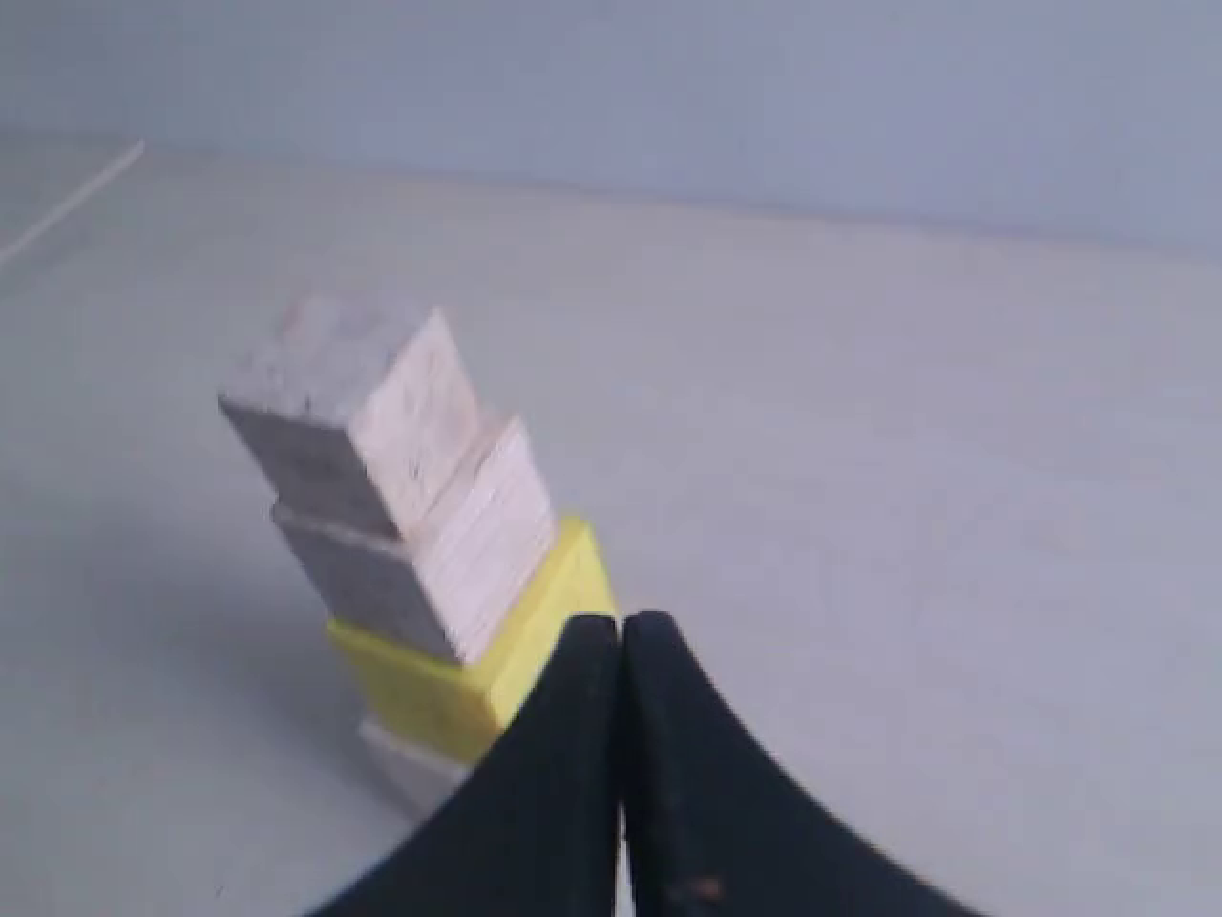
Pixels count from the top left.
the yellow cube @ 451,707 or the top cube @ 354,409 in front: top cube
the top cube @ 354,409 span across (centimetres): 6
